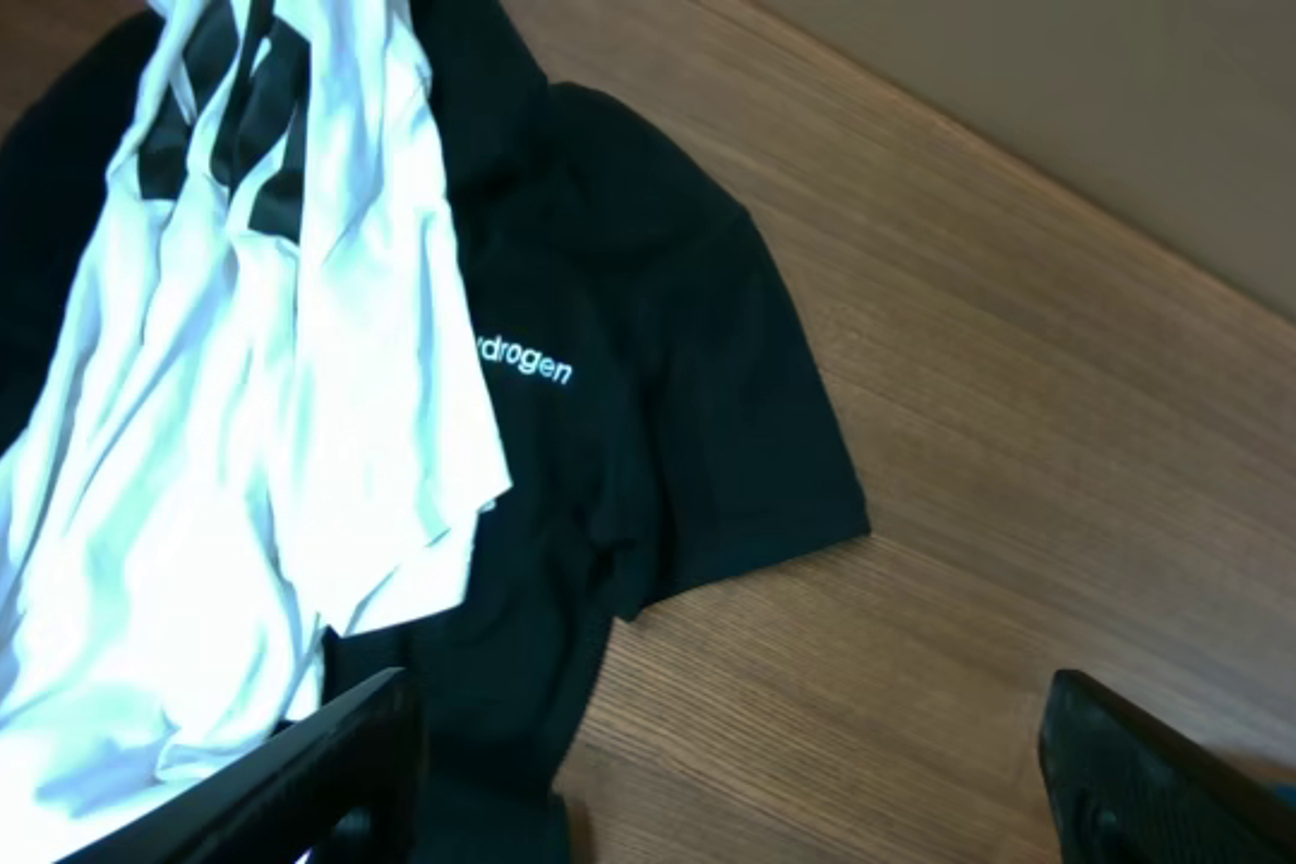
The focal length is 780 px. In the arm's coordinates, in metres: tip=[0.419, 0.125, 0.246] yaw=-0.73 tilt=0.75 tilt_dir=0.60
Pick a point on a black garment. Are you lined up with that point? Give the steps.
Black garment: at (678, 457)
Going straight down, the gripper lands at: (607, 662)
Offset right in the picture ≈ 0.027 m
Offset up in the picture ≈ 0.093 m
Picture right, in the arm's axes = (cos(yaw), sin(yaw)) = (cos(-0.73), sin(-0.73)) = (0.745, -0.667)
Picture up, in the arm's axes = (-sin(yaw), cos(yaw)) = (0.667, 0.745)
Move = offset right × picture right + offset up × picture up = 0.027 × (0.745, -0.667) + 0.093 × (0.667, 0.745) = (0.082, 0.051) m
New position = tip + move = (0.419, 0.125) + (0.082, 0.051) = (0.501, 0.176) m
Distance to move = √(0.082² + 0.051²) = 0.097 m
Lined up (within 0.02 m)? 0.097 ≥ 0.02, so no
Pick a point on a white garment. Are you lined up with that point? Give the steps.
White garment: at (246, 478)
Going straight down, the gripper lands at: (607, 662)
Offset right in the picture ≈ -0.144 m
Offset up in the picture ≈ 0.068 m
Picture right, in the arm's axes = (cos(yaw), sin(yaw)) = (cos(-0.73), sin(-0.73)) = (0.745, -0.667)
Picture up, in the arm's axes = (-sin(yaw), cos(yaw)) = (0.667, 0.745)
Move = offset right × picture right + offset up × picture up = -0.144 × (0.745, -0.667) + 0.068 × (0.667, 0.745) = (-0.062, 0.147) m
New position = tip + move = (0.419, 0.125) + (-0.062, 0.147) = (0.357, 0.272) m
Distance to move = √((-0.062)² + 0.147²) = 0.160 m
Lined up (within 0.02 m)? 0.160 ≥ 0.02, so no
